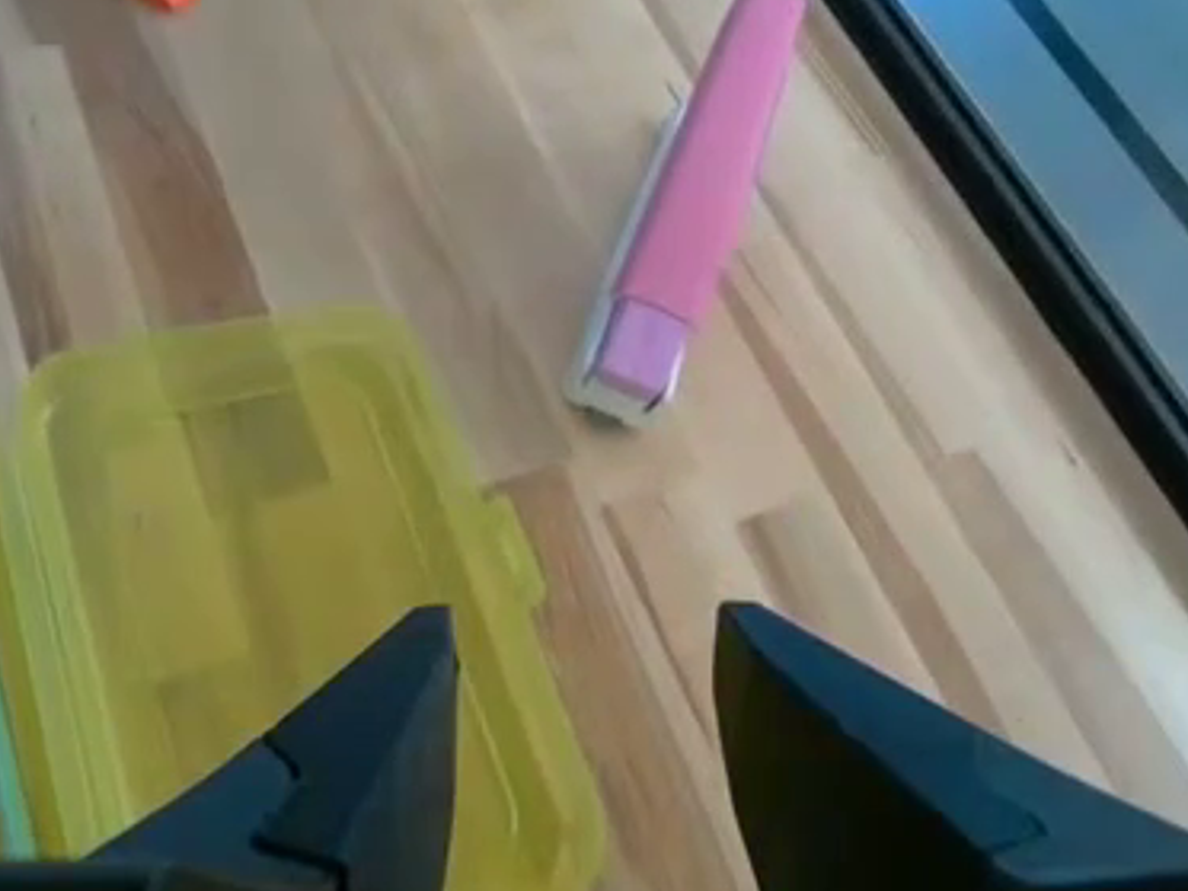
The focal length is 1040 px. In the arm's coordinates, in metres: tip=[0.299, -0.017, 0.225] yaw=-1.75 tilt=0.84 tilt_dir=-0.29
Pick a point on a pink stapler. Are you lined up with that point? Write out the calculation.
Pink stapler: at (685, 231)
Spot straight below the gripper: (439, 878)
Gap right in the picture ≈ 0.076 m
Gap up in the picture ≈ 0.212 m
Picture right, in the arm's axes = (cos(yaw), sin(yaw)) = (cos(-1.75), sin(-1.75)) = (-0.178, -0.984)
Picture up, in the arm's axes = (-sin(yaw), cos(yaw)) = (0.984, -0.178)
Move = gap right × picture right + gap up × picture up = 0.076 × (-0.178, -0.984) + 0.212 × (0.984, -0.178) = (0.195, -0.113) m
Goal = tip + move = (0.299, -0.017) + (0.195, -0.113) = (0.494, -0.130) m
Length of the move = √(0.195² + (-0.113)²) = 0.225 m
Lined up (within 0.02 m)? 0.225 ≥ 0.02, so no
